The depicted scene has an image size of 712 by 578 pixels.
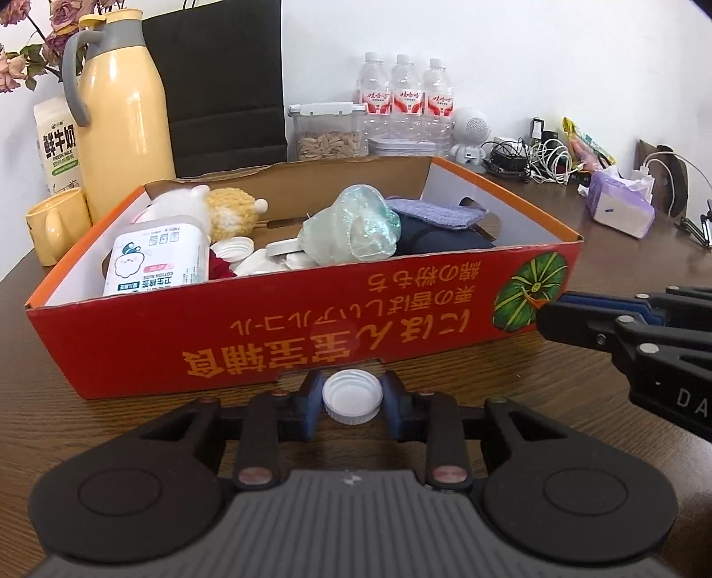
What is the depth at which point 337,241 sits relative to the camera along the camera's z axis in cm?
20.5

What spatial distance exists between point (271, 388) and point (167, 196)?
154mm

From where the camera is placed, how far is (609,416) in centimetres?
14.5

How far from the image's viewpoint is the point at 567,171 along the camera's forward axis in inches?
23.50

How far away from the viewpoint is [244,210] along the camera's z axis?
0.918 feet

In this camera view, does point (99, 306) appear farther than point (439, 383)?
No

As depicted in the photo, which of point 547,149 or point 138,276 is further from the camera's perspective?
point 547,149

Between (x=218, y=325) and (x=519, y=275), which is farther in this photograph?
(x=519, y=275)

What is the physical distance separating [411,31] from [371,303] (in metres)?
0.62

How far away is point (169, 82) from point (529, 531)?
596 millimetres

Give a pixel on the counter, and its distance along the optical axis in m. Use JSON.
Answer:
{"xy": [111, 427], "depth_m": 0.138}

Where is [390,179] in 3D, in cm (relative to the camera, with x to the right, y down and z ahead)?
(4.1, -13.1, 35.3)

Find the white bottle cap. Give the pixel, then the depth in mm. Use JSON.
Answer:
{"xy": [352, 397], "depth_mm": 136}

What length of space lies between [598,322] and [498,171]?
22.31 inches

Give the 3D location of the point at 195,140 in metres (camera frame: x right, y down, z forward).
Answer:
(-0.250, -0.247, 0.438)

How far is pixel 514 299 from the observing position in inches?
7.09

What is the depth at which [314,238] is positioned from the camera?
8.55 inches

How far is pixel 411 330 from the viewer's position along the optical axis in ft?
0.56

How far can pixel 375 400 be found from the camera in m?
0.13
